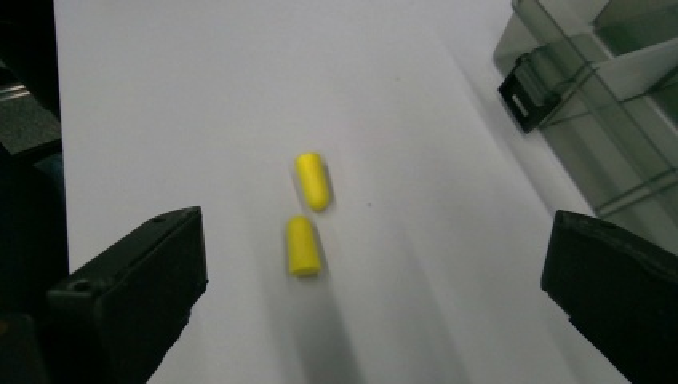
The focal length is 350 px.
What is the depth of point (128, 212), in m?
0.159
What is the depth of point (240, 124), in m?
0.177
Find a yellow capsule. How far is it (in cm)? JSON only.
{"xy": [303, 250], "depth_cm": 13.8}
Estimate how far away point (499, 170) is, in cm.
16.2
